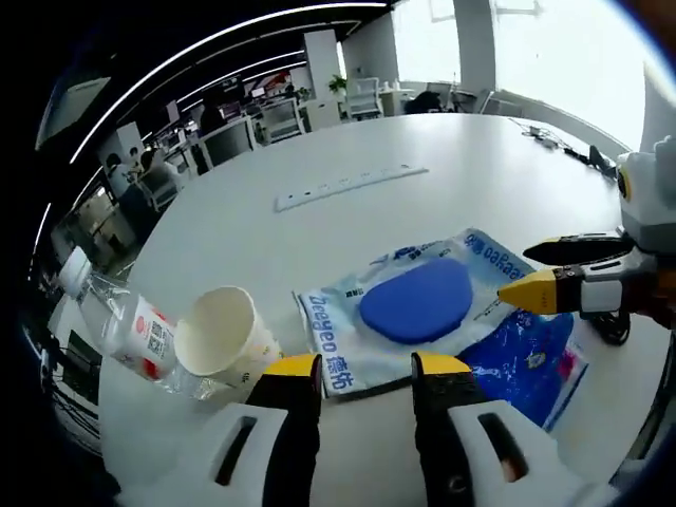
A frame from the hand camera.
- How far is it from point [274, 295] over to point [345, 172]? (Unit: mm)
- approx. 302 mm
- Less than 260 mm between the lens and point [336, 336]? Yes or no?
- yes
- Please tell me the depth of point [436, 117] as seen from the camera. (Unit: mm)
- approx. 796 mm
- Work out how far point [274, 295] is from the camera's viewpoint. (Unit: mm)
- approx. 236 mm
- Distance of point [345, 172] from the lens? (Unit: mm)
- approx. 433 mm
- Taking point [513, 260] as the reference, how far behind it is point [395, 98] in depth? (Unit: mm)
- approx. 2255 mm
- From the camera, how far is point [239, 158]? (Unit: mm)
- approx. 736 mm
